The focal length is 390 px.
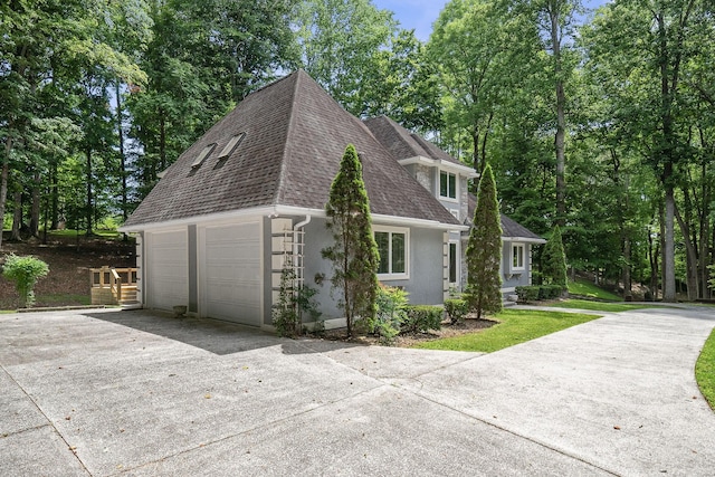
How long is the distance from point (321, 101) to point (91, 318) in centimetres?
909

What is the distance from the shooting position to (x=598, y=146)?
88.3 feet

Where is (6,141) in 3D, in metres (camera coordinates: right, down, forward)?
(-14.92, -4.13, 16.73)

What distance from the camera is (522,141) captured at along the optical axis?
2725 centimetres

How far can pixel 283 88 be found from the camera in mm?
12594

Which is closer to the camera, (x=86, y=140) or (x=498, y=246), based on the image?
(x=498, y=246)

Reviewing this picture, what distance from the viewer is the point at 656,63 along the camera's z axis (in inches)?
831

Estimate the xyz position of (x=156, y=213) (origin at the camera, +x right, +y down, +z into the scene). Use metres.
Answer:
(-6.02, -0.74, 11.84)

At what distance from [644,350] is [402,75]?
24324 millimetres

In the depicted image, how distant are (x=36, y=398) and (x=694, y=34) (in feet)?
94.7

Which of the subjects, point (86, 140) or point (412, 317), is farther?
point (86, 140)

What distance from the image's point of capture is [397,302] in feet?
29.5

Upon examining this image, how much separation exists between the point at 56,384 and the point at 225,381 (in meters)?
2.09

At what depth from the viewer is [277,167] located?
8875mm

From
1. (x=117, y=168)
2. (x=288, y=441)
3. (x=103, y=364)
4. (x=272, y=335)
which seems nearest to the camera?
(x=288, y=441)

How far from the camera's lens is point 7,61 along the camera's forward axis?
16766 mm

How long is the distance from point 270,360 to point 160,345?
2.50m

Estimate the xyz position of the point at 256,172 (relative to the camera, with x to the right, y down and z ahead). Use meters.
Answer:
(-2.38, -1.55, 9.27)

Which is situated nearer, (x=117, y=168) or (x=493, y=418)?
(x=493, y=418)

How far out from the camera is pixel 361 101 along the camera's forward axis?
27.6 m

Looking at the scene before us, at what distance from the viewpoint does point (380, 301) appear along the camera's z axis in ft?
28.7

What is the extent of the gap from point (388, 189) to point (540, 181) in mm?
22549

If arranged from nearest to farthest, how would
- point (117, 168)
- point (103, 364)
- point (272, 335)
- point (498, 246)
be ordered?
point (103, 364), point (272, 335), point (498, 246), point (117, 168)
